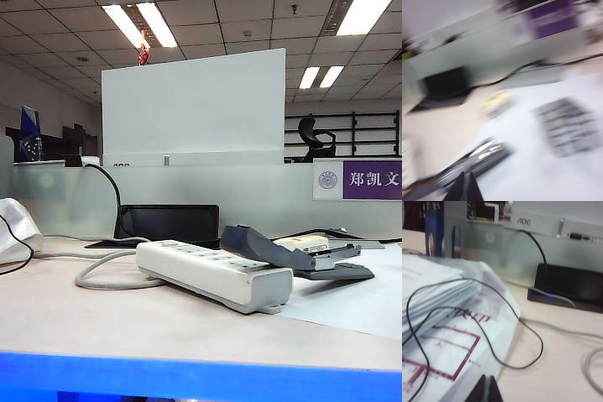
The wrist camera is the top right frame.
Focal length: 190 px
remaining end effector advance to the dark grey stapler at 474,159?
The approach depth from the fingertips to the dark grey stapler at 474,159 is about 0.149 m.
